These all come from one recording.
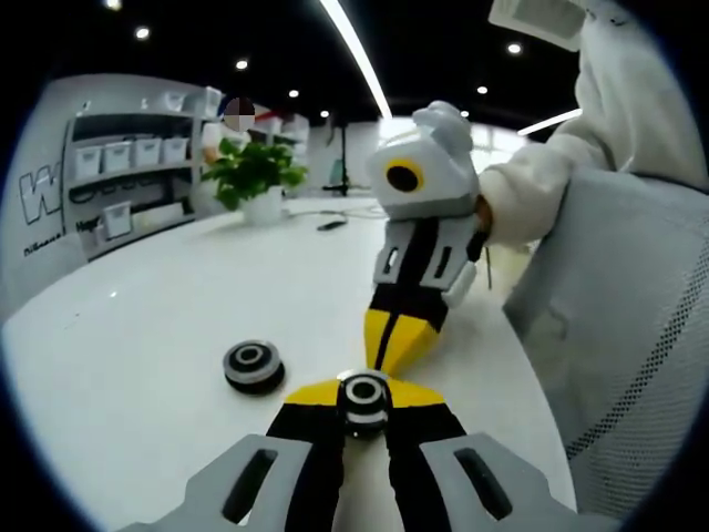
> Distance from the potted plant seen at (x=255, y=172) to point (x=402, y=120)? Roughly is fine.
199 inches
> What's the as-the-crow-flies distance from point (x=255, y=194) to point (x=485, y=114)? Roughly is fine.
208 inches
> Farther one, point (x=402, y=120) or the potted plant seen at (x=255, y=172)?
point (x=402, y=120)
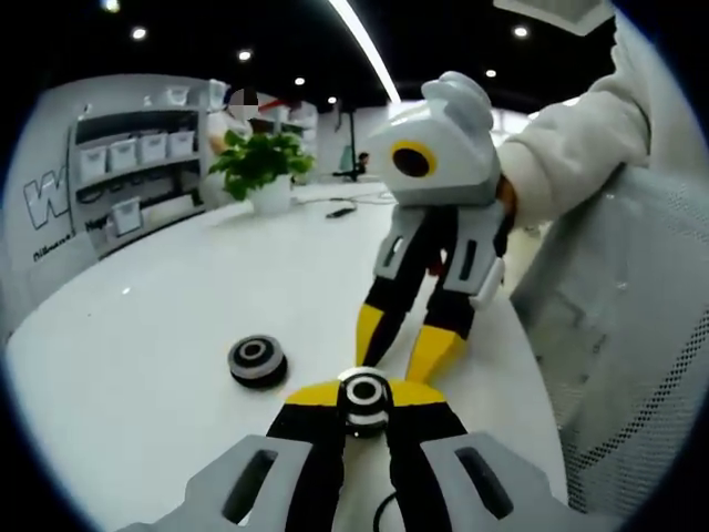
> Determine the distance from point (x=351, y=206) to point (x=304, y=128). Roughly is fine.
155 inches
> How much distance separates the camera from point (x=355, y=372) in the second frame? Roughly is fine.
5 inches
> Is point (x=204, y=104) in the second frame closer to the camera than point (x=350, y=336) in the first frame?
nope
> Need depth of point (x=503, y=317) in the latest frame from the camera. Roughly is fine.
8 inches
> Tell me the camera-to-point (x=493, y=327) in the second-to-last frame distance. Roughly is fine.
8 inches
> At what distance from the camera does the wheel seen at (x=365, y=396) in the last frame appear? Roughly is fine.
5 inches
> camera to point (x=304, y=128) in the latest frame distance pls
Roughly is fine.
145 inches
